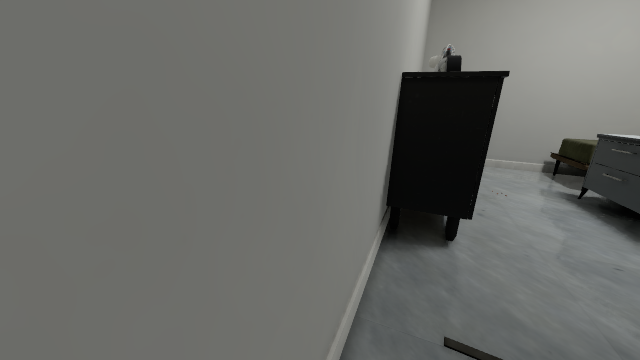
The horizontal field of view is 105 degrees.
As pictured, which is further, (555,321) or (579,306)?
(579,306)

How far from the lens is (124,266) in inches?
5.20

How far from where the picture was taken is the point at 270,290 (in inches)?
11.24

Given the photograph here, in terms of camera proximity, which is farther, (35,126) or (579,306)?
(579,306)

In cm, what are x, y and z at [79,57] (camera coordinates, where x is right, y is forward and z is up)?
(-10.0, 10.3, 5.1)

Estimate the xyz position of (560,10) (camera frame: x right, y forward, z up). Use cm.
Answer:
(254.7, 263.0, 179.5)

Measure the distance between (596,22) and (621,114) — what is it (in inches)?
39.22

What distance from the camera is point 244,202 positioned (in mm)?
218

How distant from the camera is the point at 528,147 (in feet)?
9.899

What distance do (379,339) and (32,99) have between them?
0.855m

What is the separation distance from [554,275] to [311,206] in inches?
50.36

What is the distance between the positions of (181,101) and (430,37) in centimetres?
375.5

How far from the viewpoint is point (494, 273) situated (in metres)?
1.054

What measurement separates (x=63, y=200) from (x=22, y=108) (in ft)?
0.124

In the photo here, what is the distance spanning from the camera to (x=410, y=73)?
114.2cm

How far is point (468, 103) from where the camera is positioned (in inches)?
43.02

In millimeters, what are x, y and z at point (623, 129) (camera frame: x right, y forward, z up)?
(3257, 2666, 542)

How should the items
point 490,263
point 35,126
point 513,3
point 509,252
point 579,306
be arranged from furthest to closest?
1. point 513,3
2. point 509,252
3. point 490,263
4. point 579,306
5. point 35,126

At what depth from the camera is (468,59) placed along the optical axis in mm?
3033

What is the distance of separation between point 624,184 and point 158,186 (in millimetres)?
2573

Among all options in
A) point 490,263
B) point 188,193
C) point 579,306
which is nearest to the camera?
point 188,193

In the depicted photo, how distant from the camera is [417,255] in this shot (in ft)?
3.815

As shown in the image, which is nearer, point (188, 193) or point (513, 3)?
point (188, 193)
